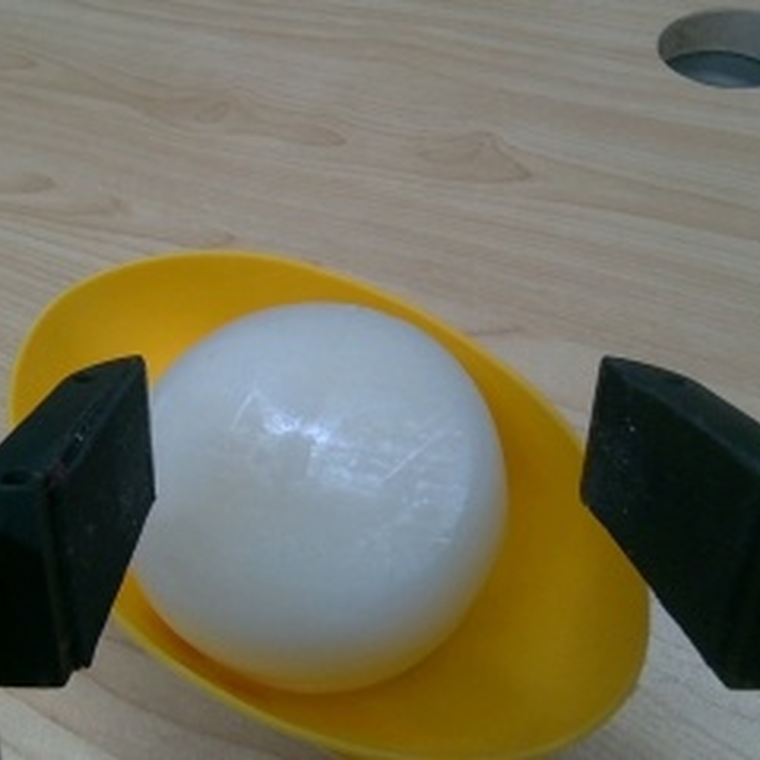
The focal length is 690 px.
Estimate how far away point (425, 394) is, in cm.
11.4
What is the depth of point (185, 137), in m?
0.268
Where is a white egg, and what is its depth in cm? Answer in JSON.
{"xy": [321, 539], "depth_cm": 10.4}
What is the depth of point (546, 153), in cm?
23.3
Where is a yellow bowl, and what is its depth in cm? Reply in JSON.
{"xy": [524, 679], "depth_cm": 10.6}
